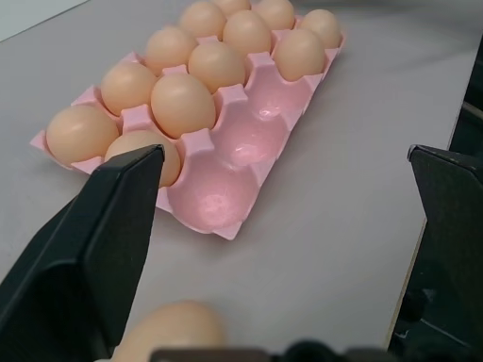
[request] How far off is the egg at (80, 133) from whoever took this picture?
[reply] ~0.208 m
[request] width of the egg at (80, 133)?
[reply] ~0.039 m
